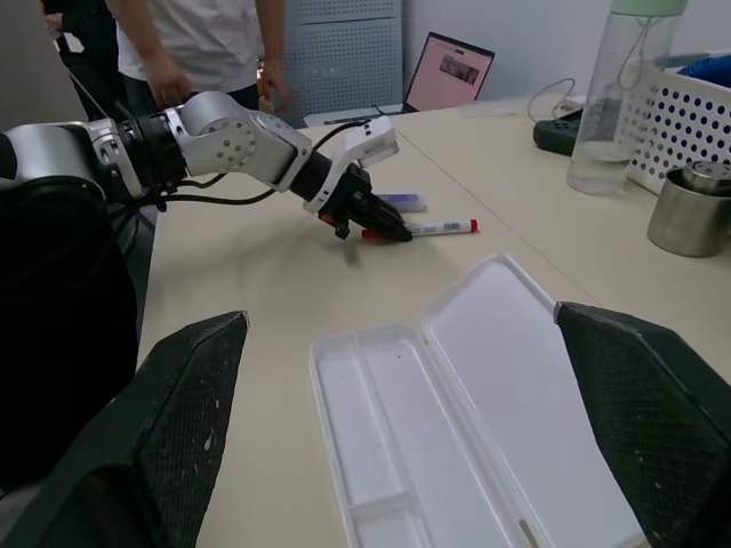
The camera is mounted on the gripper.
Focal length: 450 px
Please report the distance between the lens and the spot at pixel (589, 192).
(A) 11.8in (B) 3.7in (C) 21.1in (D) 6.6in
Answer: (C) 21.1in
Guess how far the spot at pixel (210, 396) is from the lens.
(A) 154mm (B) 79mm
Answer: (B) 79mm
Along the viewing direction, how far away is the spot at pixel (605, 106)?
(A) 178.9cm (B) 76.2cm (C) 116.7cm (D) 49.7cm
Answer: (D) 49.7cm
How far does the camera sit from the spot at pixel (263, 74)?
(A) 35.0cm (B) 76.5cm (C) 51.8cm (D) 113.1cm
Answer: (D) 113.1cm
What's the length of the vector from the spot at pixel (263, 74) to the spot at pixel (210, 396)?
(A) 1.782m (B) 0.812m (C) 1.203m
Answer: (C) 1.203m
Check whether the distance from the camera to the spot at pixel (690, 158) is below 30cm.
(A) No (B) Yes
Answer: (A) No
